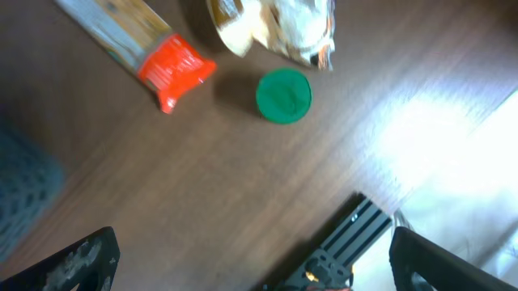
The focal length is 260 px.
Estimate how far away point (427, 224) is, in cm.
41.0
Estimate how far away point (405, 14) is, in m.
0.373
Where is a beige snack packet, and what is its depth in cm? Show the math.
Pixel: (290, 24)
Endpoints: (219, 34), (333, 34)
Size in the image = 333 - 219 = 114 px
True size ≈ 15.0 cm
Depth = focal length × true size / size in the image = 260 × 15.0 / 114 = 34.2 cm
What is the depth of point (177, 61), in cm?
35.0
